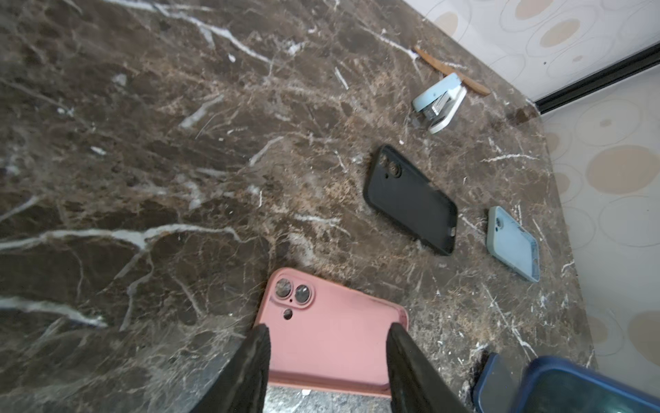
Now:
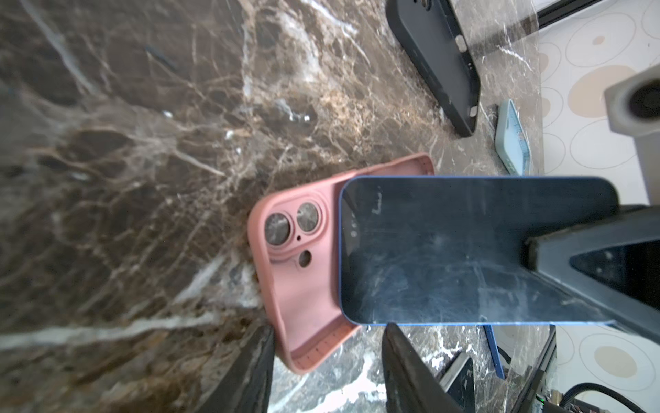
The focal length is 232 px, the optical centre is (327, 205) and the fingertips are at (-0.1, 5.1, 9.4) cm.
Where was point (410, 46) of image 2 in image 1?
[383, 211]
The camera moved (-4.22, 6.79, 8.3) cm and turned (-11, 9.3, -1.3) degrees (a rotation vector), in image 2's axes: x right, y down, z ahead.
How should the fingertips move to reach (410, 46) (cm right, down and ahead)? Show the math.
In image 1: (383, 211)
Lens distortion: small, but non-square pixels can throw off triangulation
Depth by eye ~ 17.1 cm
Right of the camera ~ 6.2 cm
Down from the camera ~ -11.0 cm
Offset = (right, down, depth) - fingertips = (6.2, -11.0, 17.1) - (-0.1, 5.1, 9.4) = (6.3, -16.1, 7.7) cm
Between the fingers? no
